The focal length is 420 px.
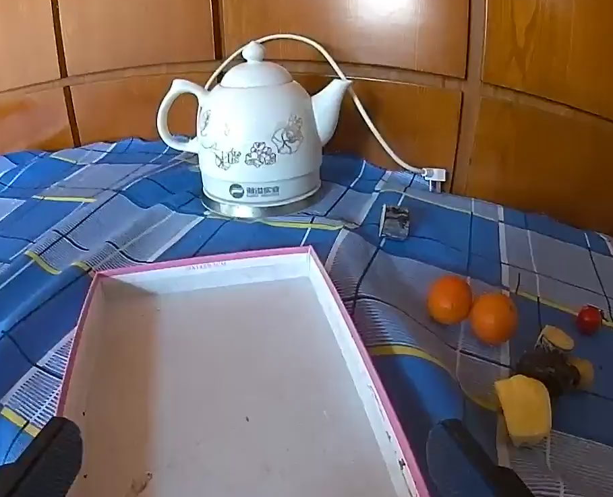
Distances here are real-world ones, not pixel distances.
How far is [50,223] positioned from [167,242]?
0.199 meters

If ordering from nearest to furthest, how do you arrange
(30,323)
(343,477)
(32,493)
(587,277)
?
(32,493) < (343,477) < (30,323) < (587,277)

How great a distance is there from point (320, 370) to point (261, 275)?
113mm

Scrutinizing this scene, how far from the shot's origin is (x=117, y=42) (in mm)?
648

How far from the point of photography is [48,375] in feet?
0.827

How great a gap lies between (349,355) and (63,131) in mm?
846

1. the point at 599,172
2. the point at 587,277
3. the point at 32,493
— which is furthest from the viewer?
the point at 599,172

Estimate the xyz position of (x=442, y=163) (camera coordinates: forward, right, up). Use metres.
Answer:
(0.584, 0.201, 0.127)

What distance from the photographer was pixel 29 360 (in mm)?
261

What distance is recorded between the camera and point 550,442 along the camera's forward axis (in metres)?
0.225

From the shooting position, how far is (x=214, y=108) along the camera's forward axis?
445 mm

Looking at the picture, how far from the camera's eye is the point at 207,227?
451 mm

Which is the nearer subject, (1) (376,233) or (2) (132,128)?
(1) (376,233)

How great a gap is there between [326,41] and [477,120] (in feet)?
0.787

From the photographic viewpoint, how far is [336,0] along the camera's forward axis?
514 millimetres

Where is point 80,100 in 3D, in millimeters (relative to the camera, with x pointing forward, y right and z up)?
(739, -459, 329)

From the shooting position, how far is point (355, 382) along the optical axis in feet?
0.858

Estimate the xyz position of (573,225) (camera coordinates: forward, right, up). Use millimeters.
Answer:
(542, 412, 48)

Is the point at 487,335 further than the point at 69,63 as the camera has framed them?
No

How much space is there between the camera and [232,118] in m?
0.434

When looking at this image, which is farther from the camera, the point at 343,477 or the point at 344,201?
the point at 344,201

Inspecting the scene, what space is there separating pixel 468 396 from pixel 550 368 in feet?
0.203

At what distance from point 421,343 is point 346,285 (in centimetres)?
8.6
